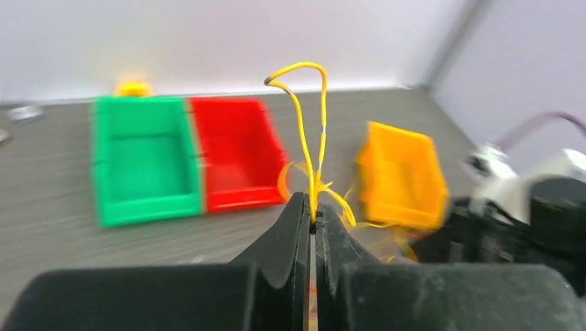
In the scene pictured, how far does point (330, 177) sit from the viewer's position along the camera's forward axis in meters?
0.654

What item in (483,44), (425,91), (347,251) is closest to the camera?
(347,251)

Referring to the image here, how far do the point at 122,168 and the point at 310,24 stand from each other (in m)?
0.427

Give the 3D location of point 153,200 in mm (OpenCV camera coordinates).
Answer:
(-173, 43, 486)

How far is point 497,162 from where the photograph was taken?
42.3 centimetres

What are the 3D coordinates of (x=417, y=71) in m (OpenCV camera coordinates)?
(0.328, -0.248, 0.970)

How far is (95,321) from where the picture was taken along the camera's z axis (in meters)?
0.033

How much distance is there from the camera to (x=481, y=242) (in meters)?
0.405

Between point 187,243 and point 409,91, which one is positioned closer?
point 187,243

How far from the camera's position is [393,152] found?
704 millimetres

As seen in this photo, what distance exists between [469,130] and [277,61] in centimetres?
50.5

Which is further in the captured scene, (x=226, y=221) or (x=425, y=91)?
(x=425, y=91)

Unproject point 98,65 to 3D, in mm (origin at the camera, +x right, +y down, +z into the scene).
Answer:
(-309, -160, 625)

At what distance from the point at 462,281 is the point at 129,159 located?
0.592 m

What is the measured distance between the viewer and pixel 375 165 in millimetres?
590

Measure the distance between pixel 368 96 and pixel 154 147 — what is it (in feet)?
1.594

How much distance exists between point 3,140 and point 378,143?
1.794ft

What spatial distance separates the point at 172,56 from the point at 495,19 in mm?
696

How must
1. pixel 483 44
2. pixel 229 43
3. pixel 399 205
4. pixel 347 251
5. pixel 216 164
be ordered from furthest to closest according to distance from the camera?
1. pixel 483 44
2. pixel 229 43
3. pixel 399 205
4. pixel 216 164
5. pixel 347 251

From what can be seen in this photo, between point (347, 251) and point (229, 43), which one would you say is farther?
point (229, 43)

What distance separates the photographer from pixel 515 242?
14.91 inches

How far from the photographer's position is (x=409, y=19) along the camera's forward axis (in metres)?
0.821

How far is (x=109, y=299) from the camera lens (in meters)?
0.034
